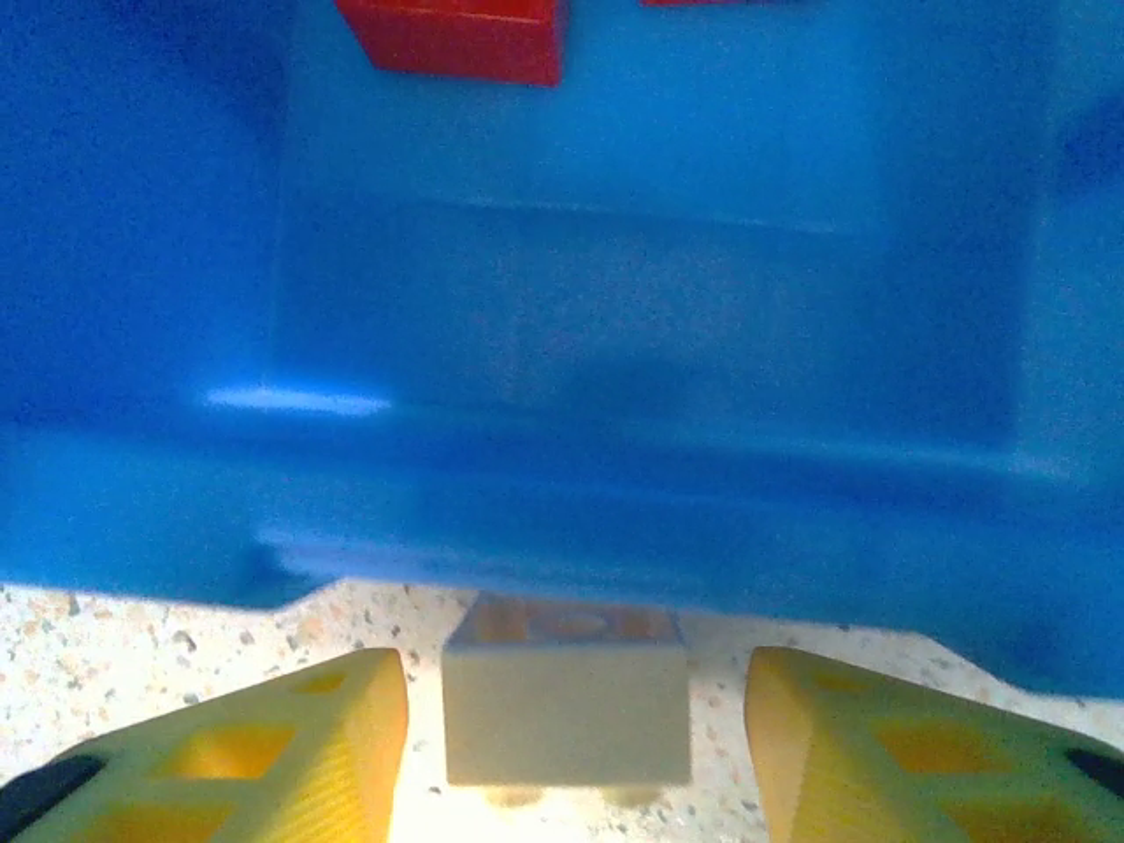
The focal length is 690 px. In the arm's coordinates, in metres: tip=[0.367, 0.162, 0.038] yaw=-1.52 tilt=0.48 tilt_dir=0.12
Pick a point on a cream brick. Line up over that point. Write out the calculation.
Cream brick: at (566, 712)
Spot straight below the gripper: (574, 683)
Error right in the picture ≈ -0.001 m
Error up in the picture ≈ -0.002 m
Picture right, in the arm's axes = (cos(yaw), sin(yaw)) = (cos(-1.52), sin(-1.52)) = (0.051, -0.999)
Picture up, in the arm's axes = (-sin(yaw), cos(yaw)) = (0.999, 0.051)
Move = error right · picture right + error up · picture up = -0.001 · (0.051, -0.999) + (-0.002) · (0.999, 0.051) = (-0.002, 0.001) m
Target = tip + move = (0.367, 0.162) + (-0.002, 0.001) = (0.365, 0.163) m
Length of the move = √((-0.002)² + 0.001²) = 0.002 m
Already lined up (within 0.02 m)? 0.002 < 0.02, so yes
